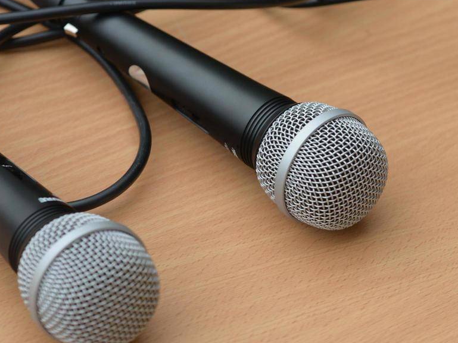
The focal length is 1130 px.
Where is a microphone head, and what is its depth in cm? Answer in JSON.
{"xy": [87, 283], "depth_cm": 41.4}
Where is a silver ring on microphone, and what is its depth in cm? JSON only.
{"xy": [58, 251], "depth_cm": 41.4}
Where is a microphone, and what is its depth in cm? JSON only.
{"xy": [226, 104], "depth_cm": 48.5}
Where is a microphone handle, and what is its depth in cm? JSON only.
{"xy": [155, 59], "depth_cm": 50.5}
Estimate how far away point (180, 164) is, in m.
0.52
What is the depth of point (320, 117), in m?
0.46
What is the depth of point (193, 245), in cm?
48.3
